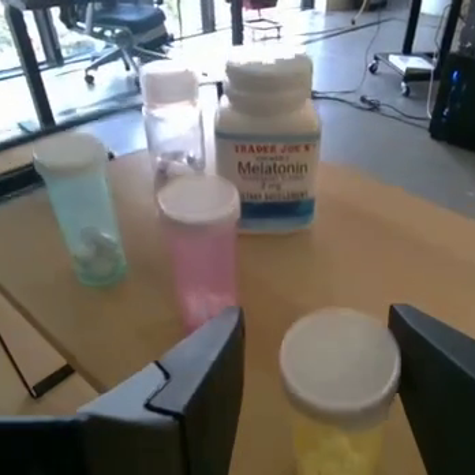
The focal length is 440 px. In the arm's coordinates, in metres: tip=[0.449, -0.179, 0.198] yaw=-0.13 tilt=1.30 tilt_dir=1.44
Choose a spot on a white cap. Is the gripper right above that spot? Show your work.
White cap: at (337, 352)
Where the gripper would land: (312, 443)
Offset right in the image ≈ 0.000 m
Offset up in the image ≈ -0.019 m, after correcting for the viewing angle (in raw pixels, the point is above the landing spot)
Image right, in the arm's axes = (cos(yaw), sin(yaw)) = (cos(-0.13), sin(-0.13)) = (0.992, -0.130)
Image up, in the arm's axes = (-sin(yaw), cos(yaw)) = (0.130, 0.992)
Move = offset right · image right + offset up · image up = 0.000 · (0.992, -0.130) + (-0.019) · (0.130, 0.992) = (-0.002, -0.019) m
Target = tip + move = (0.449, -0.179) + (-0.002, -0.019) = (0.447, -0.198) m
Distance to move = √((-0.002)² + (-0.019)²) = 0.019 m
Lined up (within 0.02 m)? 0.019 < 0.02, so yes
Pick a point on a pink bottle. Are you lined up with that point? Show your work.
Pink bottle: at (198, 198)
Where the gripper would land: (312, 443)
Offset right in the image ≈ -0.037 m
Offset up in the image ≈ 0.045 m
Image right, in the arm's axes = (cos(yaw), sin(yaw)) = (cos(-0.13), sin(-0.13)) = (0.992, -0.130)
Image up, in the arm's axes = (-sin(yaw), cos(yaw)) = (0.130, 0.992)
Move = offset right · image right + offset up · image up = -0.037 · (0.992, -0.130) + 0.045 · (0.130, 0.992) = (-0.031, 0.049) m
Target = tip + move = (0.449, -0.179) + (-0.031, 0.049) = (0.418, -0.130) m
Distance to move = √((-0.031)² + 0.049²) = 0.058 m
Lined up (within 0.02 m)? 0.058 ≥ 0.02, so no
